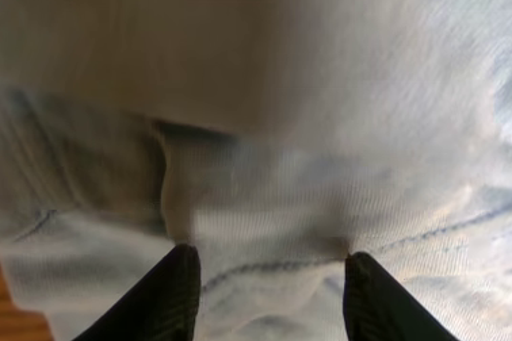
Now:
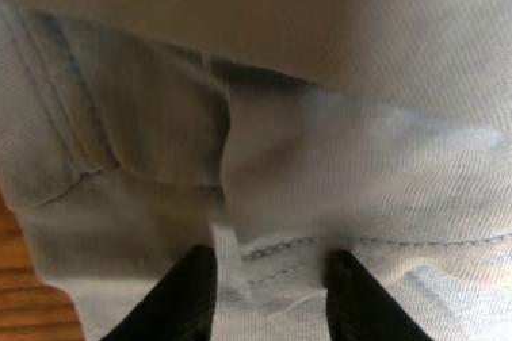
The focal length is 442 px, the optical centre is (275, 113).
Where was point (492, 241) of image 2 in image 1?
[384, 248]
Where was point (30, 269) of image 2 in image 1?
[5, 296]
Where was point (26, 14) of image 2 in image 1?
out of view
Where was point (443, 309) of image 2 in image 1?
hidden
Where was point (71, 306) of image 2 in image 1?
[43, 325]
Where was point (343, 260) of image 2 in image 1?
on the gripper
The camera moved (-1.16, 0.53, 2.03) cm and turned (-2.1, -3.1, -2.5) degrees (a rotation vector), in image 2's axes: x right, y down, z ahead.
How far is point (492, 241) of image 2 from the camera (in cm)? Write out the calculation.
Match in image 1: (384, 248)
Lens distortion: small
With the camera's turn undone = (384, 248) rotated by (2.1, 3.1, 2.5) degrees = (403, 237)
Parallax in x = 403 - 492 = -89 px
Pixels from centre = 403 - 275 = 128 px
Depth = (focal length * move right - pixels from centre * move ahead) / parallax = (442 * (-1.16) - 128 * 2.03) / (-89) = (-512.72 - 259.84) / (-89) = -772.56 / (-89) = 8.7 cm
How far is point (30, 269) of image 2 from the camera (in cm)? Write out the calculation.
Match in image 1: (5, 296)
Lens distortion: small
With the camera's turn undone = (5, 296) rotated by (2.1, 3.1, 2.5) degrees = (33, 261)
Parallax in y = 261 - 269 = -8 px, too small to triangulate
Depth ~ 10.0 cm
